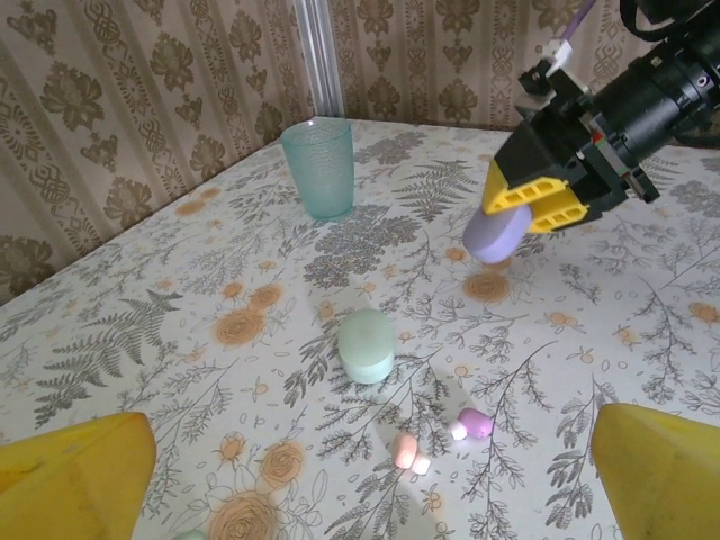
Advising a photographer using on-camera flash on two matching objects: which risks being overexposed, the pink earbud at [406, 452] or the teal cup?
[A] the pink earbud [B] the teal cup
A
Does the pink earbud at [406, 452] miss out on being the less distant of it and the teal cup from the lens?
[A] no [B] yes
A
